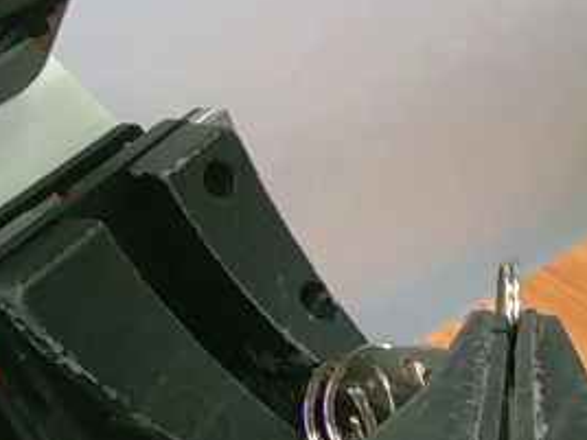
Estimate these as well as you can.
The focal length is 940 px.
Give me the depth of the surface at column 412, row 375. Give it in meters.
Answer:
0.185 meters, roughly.
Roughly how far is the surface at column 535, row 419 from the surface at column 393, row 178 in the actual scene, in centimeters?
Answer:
Around 70.4 centimeters, point to point.
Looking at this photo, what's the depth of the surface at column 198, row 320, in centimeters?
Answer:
Estimated at 19.6 centimeters.
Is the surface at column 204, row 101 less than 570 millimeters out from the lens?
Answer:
nope
